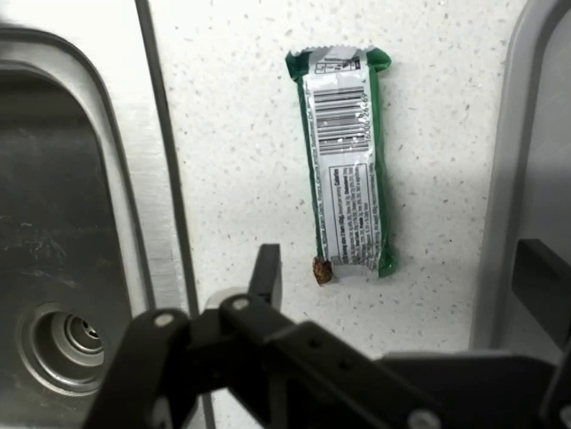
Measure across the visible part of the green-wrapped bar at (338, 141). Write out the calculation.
True size ≈ 13.0 cm
Edges: (337, 46), (341, 277)
Apparent size = √((341 - 337)² + (277 - 46)²) = 231 px
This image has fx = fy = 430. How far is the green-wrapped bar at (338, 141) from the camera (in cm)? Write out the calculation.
Depth = focal length × true size / apparent size = 430 × 13.0 / 231 = 24.2 cm
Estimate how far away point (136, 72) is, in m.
0.245
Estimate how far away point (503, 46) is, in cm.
21.9
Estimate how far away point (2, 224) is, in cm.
44.0
